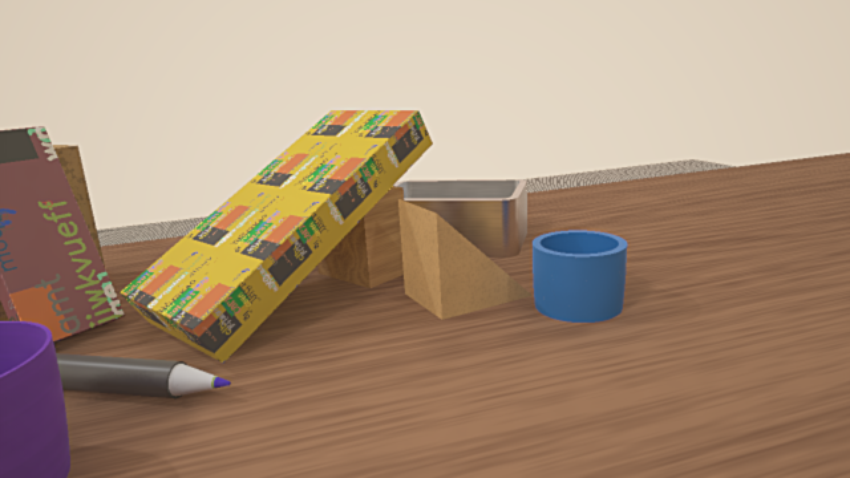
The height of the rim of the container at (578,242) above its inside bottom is 3.2 cm.
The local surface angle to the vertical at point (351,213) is 0 degrees.
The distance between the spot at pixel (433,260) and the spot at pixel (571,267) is 7.9 cm.
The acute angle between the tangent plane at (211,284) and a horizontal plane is 28 degrees.
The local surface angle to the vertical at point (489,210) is 0 degrees.
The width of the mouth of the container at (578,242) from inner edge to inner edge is 4.5 cm.
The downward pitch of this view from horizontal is 16 degrees.
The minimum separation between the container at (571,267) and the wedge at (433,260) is 0.5 cm.
